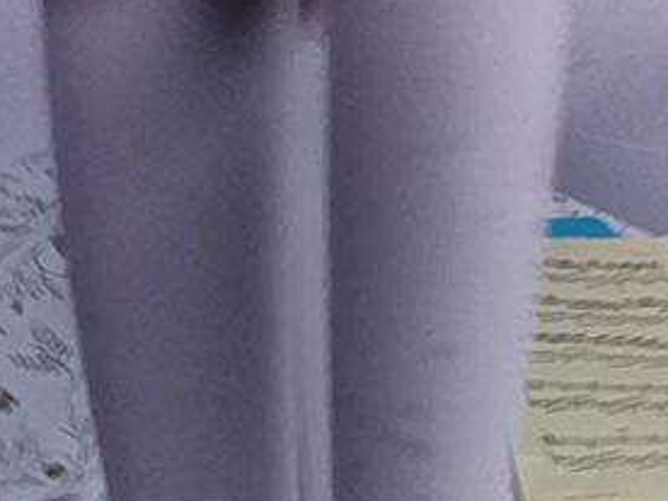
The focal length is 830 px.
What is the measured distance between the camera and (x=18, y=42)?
597 millimetres

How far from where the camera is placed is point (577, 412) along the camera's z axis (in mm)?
460

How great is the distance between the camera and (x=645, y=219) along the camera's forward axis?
740 millimetres

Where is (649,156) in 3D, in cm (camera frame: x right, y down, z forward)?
(28.8, -8.9, 71.5)

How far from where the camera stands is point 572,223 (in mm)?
666

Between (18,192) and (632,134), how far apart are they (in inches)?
20.92

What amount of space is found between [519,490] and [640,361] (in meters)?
0.16

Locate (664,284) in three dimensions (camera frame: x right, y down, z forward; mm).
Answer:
(254, 25, 601)

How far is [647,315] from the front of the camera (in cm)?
55.8

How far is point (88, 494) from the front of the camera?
37.2cm

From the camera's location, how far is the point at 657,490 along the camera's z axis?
1.354ft

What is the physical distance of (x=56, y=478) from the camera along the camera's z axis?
37.9 centimetres

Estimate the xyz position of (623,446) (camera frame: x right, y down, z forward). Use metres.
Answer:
(0.164, 0.111, 0.441)

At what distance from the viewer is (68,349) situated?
45.9cm

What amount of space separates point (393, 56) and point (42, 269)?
51.4cm
